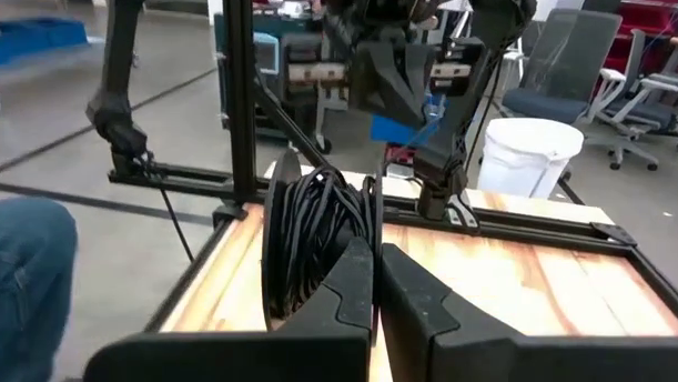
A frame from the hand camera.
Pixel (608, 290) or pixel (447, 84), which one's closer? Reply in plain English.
Out of pixel (447, 84) and pixel (608, 290), closest to the camera is pixel (447, 84).

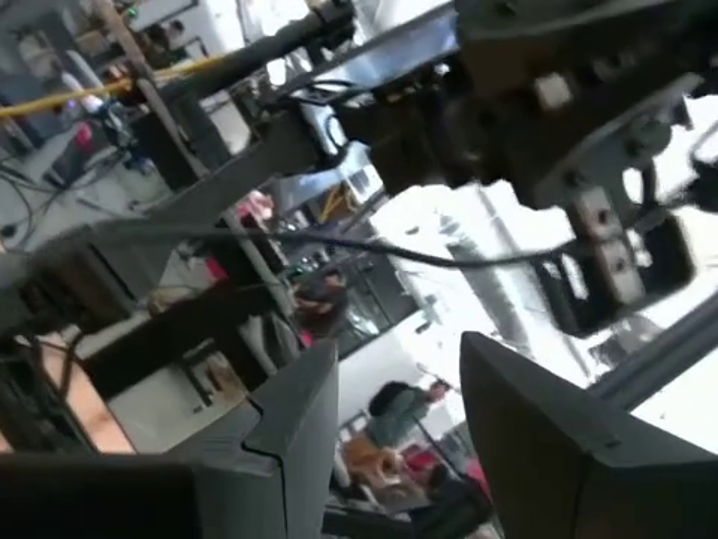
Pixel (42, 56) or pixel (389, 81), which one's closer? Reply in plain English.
Out of pixel (389, 81) and pixel (42, 56), closest to the camera is pixel (389, 81).

